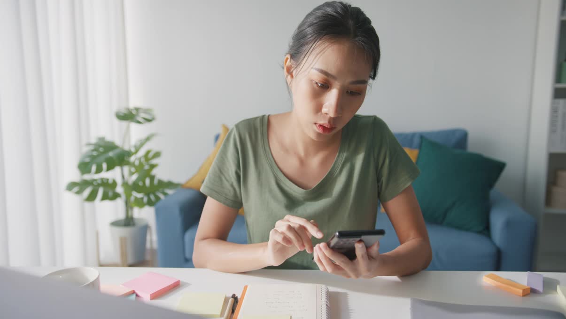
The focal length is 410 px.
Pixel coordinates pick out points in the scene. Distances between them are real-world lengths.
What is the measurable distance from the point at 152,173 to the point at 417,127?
184cm

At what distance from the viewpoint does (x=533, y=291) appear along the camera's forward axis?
0.81 meters

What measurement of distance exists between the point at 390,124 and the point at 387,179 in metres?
1.81

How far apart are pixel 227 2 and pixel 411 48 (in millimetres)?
1277

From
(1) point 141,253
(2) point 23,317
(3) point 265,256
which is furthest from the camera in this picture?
(1) point 141,253

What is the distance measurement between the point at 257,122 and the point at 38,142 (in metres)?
1.31

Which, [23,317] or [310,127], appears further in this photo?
[310,127]

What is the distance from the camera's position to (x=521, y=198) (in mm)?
2773

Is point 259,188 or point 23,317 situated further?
point 259,188

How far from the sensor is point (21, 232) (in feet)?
5.94

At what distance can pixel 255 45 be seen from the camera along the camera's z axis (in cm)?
281

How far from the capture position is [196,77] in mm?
2856

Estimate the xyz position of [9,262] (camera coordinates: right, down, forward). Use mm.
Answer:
(-1143, 430, 1715)

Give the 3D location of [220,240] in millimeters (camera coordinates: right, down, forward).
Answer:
(-159, 203, 1037)

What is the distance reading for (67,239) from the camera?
7.50 feet

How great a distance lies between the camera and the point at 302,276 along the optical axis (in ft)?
2.87

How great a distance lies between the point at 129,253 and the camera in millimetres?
2419

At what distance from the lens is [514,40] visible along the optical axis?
2.64m

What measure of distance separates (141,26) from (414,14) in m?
1.85

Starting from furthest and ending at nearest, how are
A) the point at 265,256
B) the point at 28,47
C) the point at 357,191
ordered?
the point at 28,47
the point at 357,191
the point at 265,256

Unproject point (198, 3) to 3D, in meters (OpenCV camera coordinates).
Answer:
(-0.58, -1.06, 2.80)

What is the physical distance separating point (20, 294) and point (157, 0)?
284cm

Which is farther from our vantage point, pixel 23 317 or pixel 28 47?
pixel 28 47
